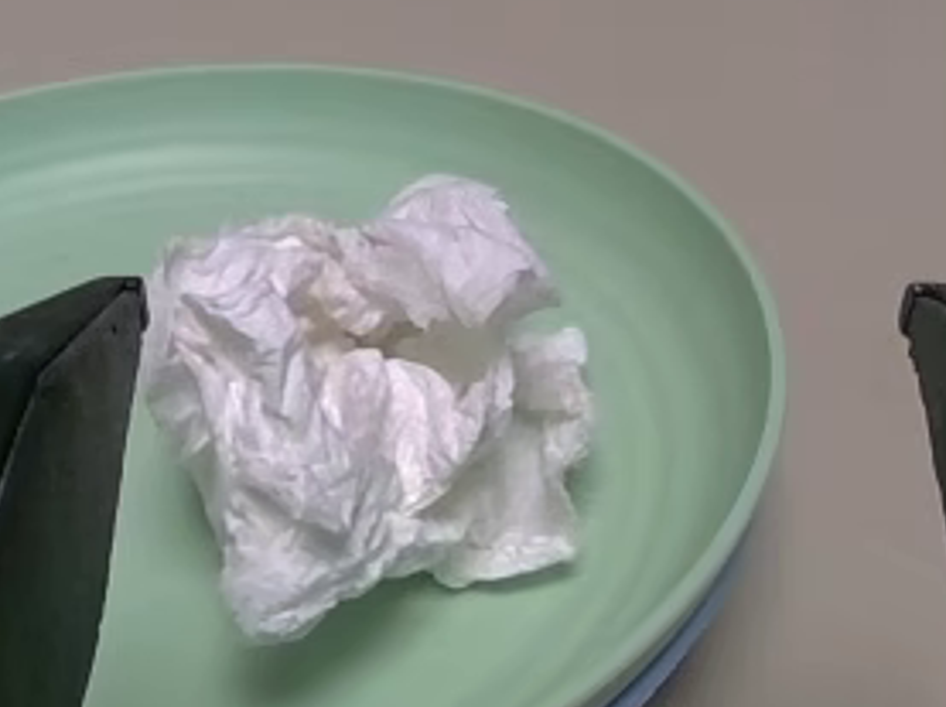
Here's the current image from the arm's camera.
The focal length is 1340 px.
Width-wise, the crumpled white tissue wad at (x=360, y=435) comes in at 4 cm.
